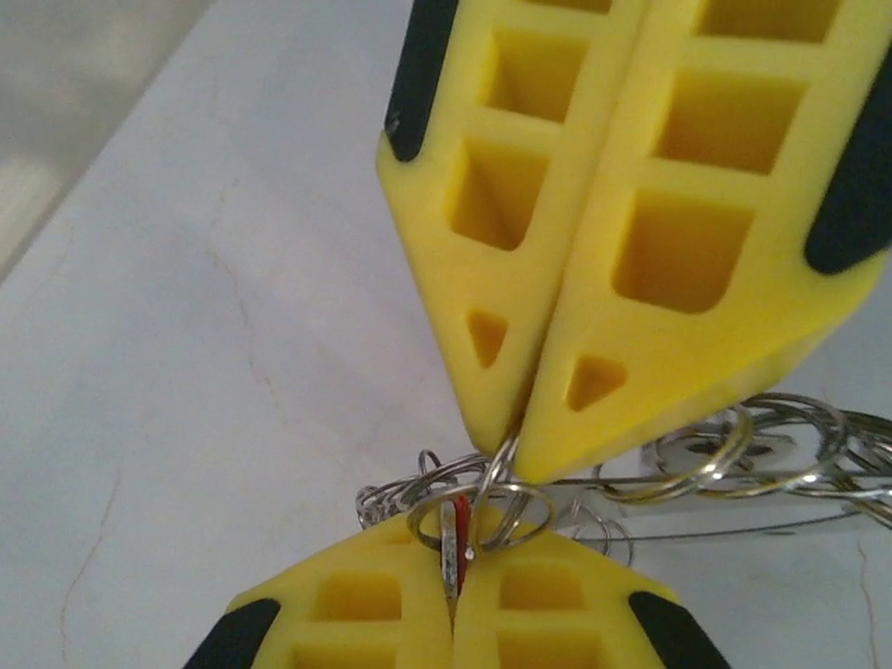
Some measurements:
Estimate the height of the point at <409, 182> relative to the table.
18.5 centimetres.
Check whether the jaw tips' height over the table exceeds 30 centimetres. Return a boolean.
False.
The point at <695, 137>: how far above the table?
18.2 centimetres.
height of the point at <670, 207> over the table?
18.2 centimetres.
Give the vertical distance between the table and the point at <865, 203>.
18.3 centimetres.
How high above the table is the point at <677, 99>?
18.6 centimetres.
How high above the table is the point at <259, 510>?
0.0 centimetres.
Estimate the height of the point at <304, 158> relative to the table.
0.0 centimetres.
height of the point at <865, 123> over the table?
18.6 centimetres.
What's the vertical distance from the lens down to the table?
22.6 centimetres.
